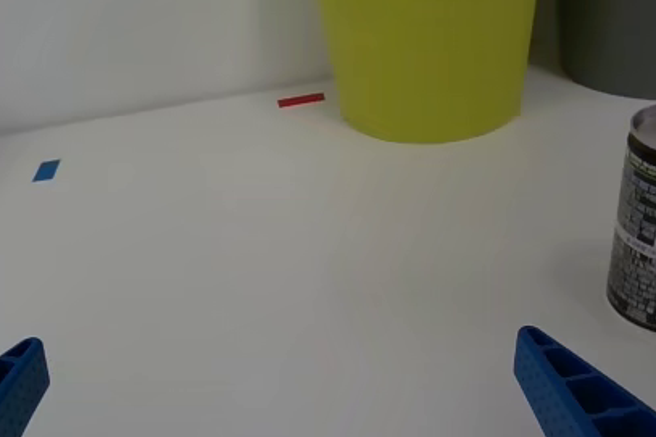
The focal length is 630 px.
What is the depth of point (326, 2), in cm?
49.5
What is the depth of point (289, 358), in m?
0.332
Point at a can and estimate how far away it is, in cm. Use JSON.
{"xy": [647, 218], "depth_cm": 28.3}
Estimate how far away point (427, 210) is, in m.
0.431
